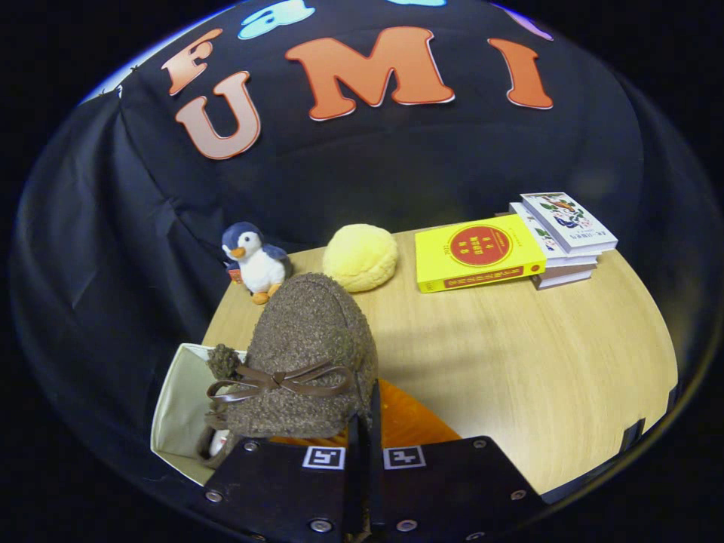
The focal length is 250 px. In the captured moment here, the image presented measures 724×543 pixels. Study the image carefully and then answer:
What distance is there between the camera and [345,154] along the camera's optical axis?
1.917ft

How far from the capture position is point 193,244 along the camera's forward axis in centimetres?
81.9

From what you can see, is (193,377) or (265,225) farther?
(265,225)

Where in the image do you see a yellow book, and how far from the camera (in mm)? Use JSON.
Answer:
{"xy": [478, 253], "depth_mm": 460}

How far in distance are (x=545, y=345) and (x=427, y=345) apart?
21.5cm

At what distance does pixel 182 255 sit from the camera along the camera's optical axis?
78.8cm

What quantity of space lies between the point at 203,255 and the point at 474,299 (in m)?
0.973

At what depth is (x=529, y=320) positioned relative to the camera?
0.367 m

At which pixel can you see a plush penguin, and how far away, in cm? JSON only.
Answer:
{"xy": [255, 260], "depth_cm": 56.7}

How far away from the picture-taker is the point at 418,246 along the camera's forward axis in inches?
21.72

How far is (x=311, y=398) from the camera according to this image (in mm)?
98

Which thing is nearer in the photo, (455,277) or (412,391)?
(412,391)

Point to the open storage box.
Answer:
[176, 411]

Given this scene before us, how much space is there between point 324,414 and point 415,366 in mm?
325

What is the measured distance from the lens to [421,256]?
1.707 ft

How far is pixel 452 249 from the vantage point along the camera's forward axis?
0.499 m

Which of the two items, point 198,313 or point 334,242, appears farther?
point 198,313

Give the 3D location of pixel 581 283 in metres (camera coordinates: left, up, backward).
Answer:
(-0.462, -0.022, -0.370)

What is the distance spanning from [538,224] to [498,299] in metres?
0.237

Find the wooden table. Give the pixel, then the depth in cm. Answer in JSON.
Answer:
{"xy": [541, 363], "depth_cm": 30.0}

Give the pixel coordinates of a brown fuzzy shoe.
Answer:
(311, 354)

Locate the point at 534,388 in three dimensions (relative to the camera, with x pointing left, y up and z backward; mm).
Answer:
(-270, -208, -275)

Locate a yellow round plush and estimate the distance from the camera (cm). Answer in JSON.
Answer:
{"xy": [360, 256], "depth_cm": 48.6}
